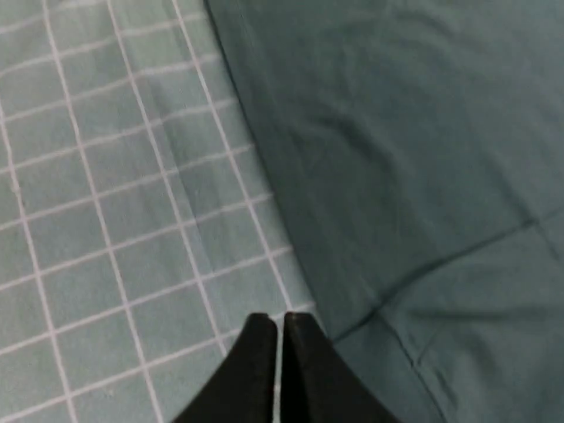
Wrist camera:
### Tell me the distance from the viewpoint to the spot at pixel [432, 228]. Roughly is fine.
0.34 meters

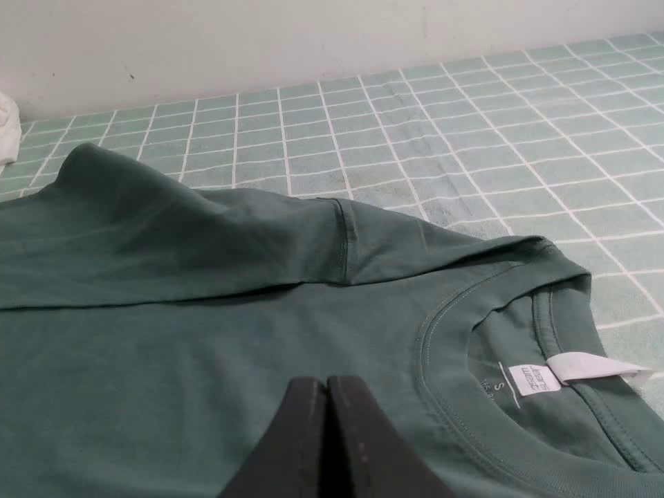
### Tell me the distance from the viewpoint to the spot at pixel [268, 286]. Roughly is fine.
0.41 meters

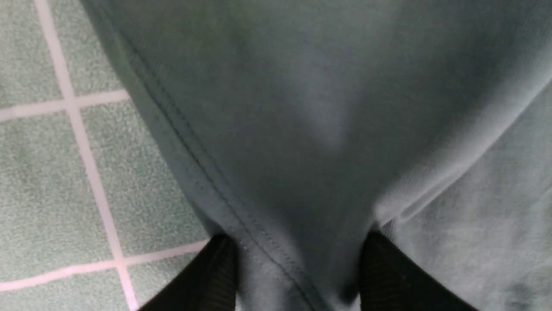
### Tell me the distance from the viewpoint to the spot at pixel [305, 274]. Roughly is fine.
0.12 meters

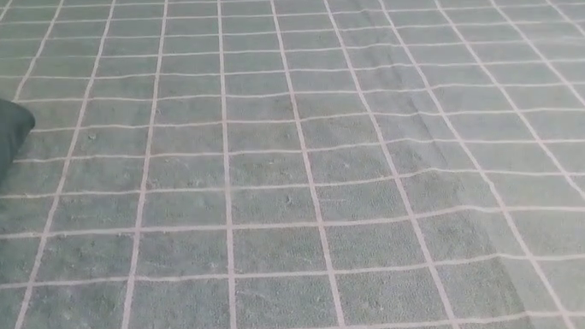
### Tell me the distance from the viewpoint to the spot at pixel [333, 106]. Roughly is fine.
0.54 meters

